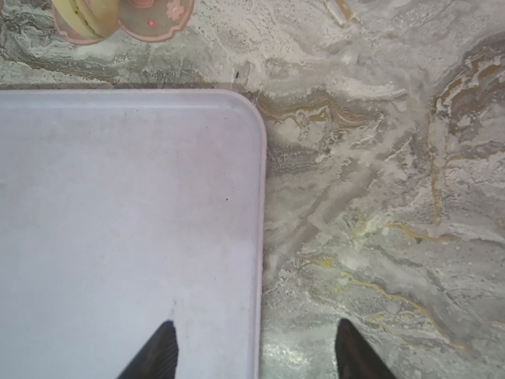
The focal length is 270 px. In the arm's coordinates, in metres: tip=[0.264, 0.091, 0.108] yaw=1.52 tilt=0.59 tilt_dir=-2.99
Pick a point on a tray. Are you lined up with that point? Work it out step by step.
Tray: at (63, 215)
Where the gripper would land: (269, 272)
Error right in the picture: about -0.158 m
Error up in the picture: about 0.037 m
Picture right, in the arm's axes = (cos(yaw), sin(yaw)) = (cos(1.52), sin(1.52)) = (0.051, 0.999)
Picture up, in the arm's axes = (-sin(yaw), cos(yaw)) = (-0.999, 0.051)
Move = error right * picture right + error up * picture up = -0.158 * (0.051, 0.999) + 0.037 * (-0.999, 0.051) = (-0.045, -0.156) m
New position = tip + move = (0.264, 0.091) + (-0.045, -0.156) = (0.219, -0.065) m
Length of the move = sqrt((-0.045)^2 + (-0.156)^2) = 0.162 m
Lined up (within 0.02 m)? 0.162 >= 0.02, so no
